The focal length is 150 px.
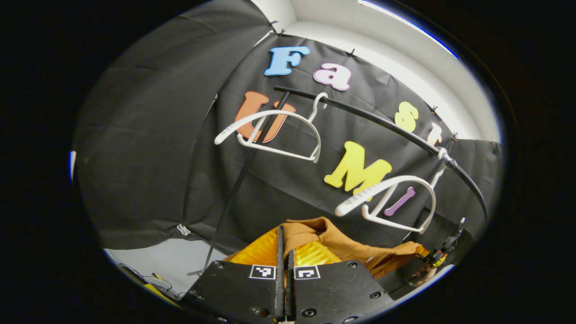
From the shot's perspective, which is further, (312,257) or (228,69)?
(228,69)

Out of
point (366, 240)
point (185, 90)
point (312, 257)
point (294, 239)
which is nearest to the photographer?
point (312, 257)

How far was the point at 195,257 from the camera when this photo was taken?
0.611 metres

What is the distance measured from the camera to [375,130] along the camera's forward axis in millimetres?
682

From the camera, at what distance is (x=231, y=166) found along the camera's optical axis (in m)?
0.777

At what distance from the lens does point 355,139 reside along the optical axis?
0.700 metres

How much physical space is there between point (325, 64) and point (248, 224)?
125.1 cm

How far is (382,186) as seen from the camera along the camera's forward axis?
5.12 inches

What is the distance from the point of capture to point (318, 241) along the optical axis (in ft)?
0.349

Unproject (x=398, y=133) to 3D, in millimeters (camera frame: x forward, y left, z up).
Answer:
(206, -203, 64)

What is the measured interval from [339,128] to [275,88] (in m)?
0.454

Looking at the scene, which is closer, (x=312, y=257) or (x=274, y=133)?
(x=312, y=257)

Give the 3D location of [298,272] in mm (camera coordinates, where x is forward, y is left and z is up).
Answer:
(60, -6, -70)

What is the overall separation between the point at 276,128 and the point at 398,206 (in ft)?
3.047

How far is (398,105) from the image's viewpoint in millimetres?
645

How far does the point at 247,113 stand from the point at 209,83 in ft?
1.035

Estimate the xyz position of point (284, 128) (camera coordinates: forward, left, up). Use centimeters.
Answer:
(73.3, 1.9, 20.6)

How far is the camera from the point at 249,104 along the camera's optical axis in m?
0.736

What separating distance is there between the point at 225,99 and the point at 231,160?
0.422 meters

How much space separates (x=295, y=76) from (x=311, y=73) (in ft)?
0.330

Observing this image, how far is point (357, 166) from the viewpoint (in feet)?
2.294

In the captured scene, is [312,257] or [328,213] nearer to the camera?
[312,257]

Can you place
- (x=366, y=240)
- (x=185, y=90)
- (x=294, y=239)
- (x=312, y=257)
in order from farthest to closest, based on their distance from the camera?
(x=366, y=240)
(x=185, y=90)
(x=294, y=239)
(x=312, y=257)
